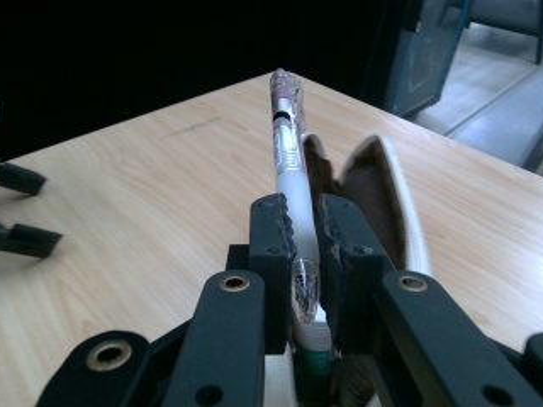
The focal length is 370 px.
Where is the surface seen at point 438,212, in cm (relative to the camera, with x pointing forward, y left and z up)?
(37.9, -17.2, -1.0)

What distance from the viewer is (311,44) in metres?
1.36

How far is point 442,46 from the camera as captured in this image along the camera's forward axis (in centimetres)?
167.8

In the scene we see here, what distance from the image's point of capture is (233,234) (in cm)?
34.5

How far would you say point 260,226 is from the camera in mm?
83

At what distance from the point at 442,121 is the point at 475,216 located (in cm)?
169.9

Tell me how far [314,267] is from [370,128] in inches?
18.00

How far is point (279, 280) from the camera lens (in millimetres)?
76

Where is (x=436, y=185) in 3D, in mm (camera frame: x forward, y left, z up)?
(414, -186, 20)

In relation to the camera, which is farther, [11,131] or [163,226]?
[11,131]

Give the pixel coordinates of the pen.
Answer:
(291, 160)

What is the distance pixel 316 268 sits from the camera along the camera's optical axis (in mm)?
88

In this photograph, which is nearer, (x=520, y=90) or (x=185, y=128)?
(x=185, y=128)

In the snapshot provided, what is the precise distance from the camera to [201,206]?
373 millimetres

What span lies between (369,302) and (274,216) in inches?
1.12

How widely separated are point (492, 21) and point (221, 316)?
2.69m

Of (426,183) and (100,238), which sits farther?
(426,183)

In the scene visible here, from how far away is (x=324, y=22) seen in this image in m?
1.30
